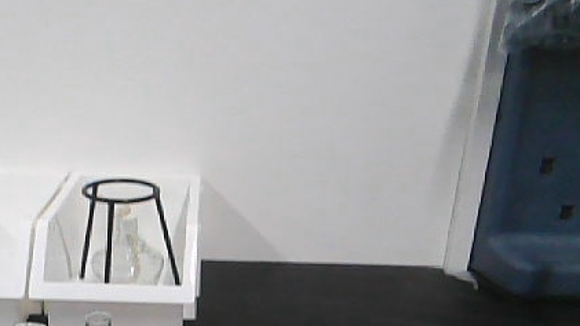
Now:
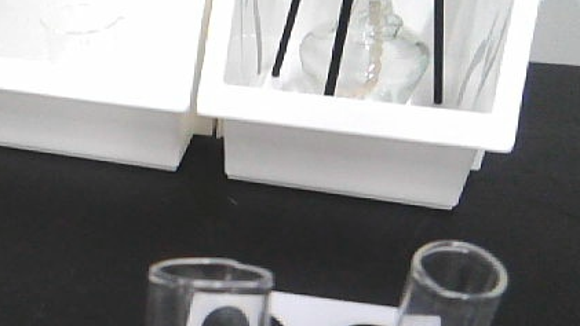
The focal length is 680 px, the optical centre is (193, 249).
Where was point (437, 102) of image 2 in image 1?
[173, 285]
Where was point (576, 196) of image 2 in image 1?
out of view
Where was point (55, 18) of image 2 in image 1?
out of view
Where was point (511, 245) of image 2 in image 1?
out of view
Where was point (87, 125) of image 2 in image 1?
out of view
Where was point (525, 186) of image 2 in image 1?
out of view
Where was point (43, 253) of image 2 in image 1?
out of view
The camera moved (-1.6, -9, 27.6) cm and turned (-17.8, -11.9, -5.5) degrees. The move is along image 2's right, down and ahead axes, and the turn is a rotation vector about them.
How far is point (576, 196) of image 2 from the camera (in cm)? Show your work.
Same point in image 1: out of view, so can't triangulate
Depth ≈ 40.8 cm
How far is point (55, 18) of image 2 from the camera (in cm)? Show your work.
Same point in image 1: out of view, so can't triangulate
Depth ≈ 49.3 cm
